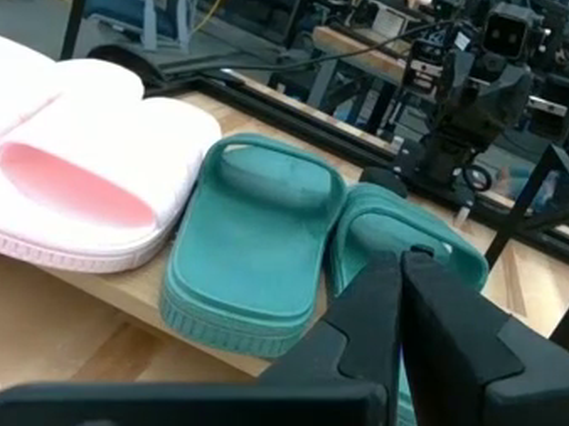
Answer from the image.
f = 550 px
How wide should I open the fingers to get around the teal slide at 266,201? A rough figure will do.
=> 79 millimetres.
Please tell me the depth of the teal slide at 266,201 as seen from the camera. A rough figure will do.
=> 345 millimetres.
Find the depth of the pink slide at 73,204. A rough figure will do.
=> 289 millimetres.
